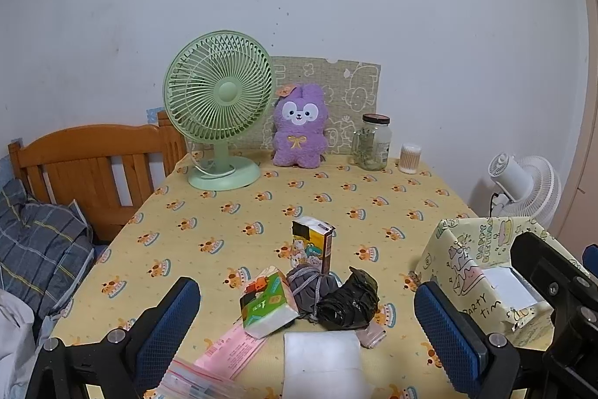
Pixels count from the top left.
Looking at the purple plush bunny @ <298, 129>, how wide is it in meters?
0.131

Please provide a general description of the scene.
The photograph shows a table with a patterned yellow covering in a room with pale walls, with a wooden headboard and bedding to the left. A fan, a plush toy and a lidded jar stand towards the back of the table, while assorted packages and a black bundled item lie in the middle. A fabric-like patterned bin is on the right, and parts of black and blue gripper jaws appear in the foreground.

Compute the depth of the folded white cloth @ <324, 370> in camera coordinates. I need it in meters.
0.200

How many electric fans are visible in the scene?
Two fans

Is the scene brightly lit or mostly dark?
Brightly lit

